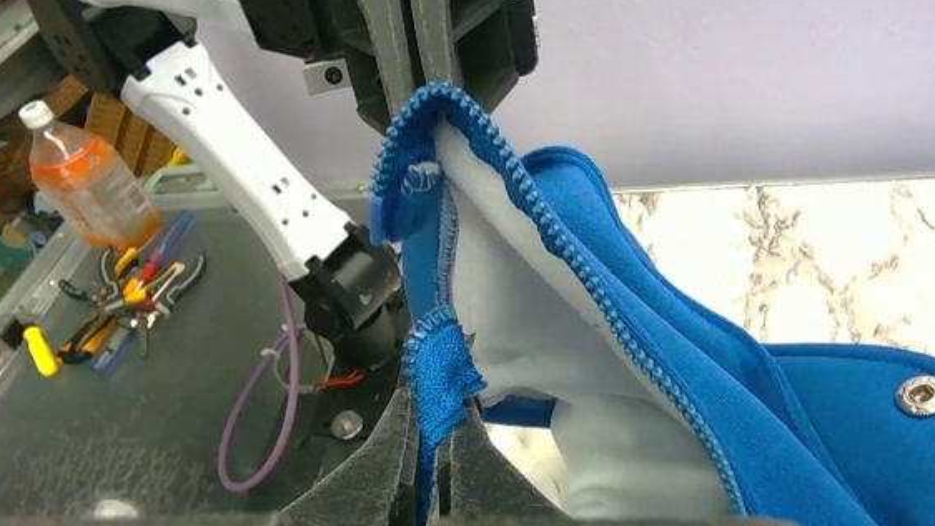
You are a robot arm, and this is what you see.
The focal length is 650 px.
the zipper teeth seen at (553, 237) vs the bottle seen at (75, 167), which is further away The bottle
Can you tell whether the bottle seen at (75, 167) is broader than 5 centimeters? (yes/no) Yes
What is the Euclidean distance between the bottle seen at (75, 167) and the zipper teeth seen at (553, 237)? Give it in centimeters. 81.5 centimeters
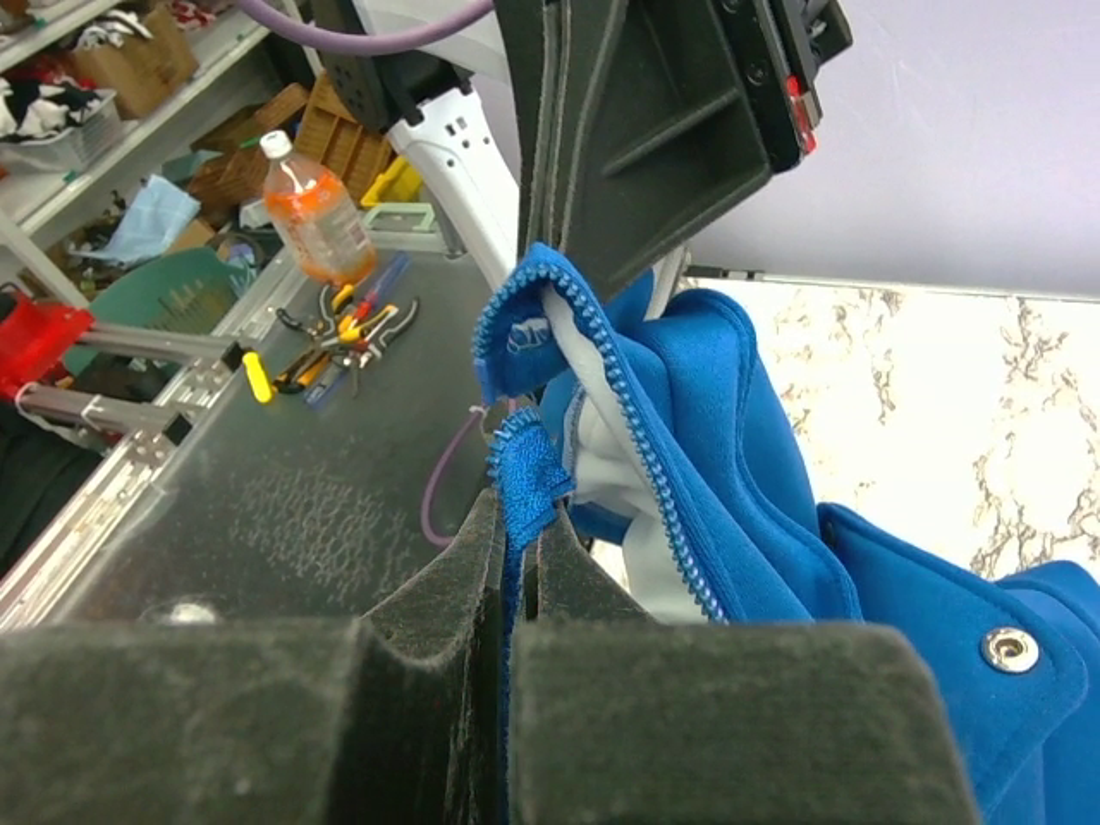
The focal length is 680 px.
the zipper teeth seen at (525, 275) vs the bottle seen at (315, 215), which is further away The bottle
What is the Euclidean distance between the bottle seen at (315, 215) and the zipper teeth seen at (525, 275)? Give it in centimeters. 76.4 centimeters
